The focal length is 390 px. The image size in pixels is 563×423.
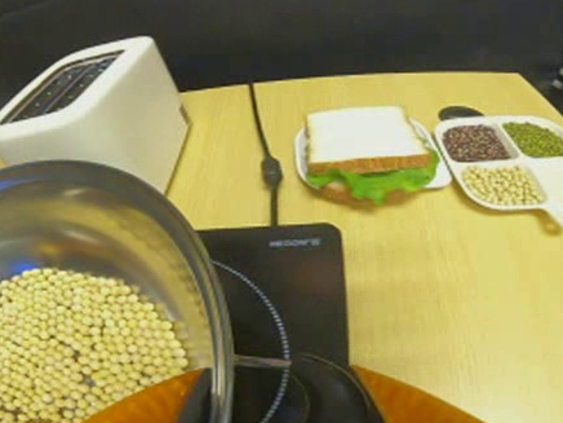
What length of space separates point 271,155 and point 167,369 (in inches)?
9.79

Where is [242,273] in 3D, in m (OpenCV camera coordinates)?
(-0.025, 0.044, 0.245)

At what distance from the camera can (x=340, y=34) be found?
569mm

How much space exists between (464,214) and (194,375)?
26.8cm

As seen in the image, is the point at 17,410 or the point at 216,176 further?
the point at 216,176

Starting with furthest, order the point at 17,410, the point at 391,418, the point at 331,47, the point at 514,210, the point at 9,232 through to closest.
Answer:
the point at 331,47
the point at 514,210
the point at 9,232
the point at 17,410
the point at 391,418

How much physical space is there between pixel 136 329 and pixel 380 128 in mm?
276

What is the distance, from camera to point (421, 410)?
0.09m

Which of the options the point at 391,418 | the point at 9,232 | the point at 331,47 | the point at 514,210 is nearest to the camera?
the point at 391,418

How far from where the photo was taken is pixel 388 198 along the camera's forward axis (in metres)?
0.33

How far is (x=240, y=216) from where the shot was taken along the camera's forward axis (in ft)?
1.10

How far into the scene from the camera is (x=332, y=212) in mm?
326

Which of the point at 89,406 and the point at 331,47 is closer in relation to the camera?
the point at 89,406

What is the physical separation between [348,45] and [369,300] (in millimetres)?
500

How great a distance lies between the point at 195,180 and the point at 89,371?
9.91 inches

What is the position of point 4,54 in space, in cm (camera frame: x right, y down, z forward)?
(-53.2, -36.4, 54.0)

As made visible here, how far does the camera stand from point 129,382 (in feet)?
0.54

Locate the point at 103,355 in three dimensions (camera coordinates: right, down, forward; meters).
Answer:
(-0.093, 0.083, 0.176)

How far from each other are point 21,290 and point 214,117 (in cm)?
33.3

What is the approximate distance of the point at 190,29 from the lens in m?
0.55

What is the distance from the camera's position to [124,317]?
192 millimetres

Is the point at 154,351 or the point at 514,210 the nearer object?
the point at 154,351

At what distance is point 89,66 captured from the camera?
328 mm
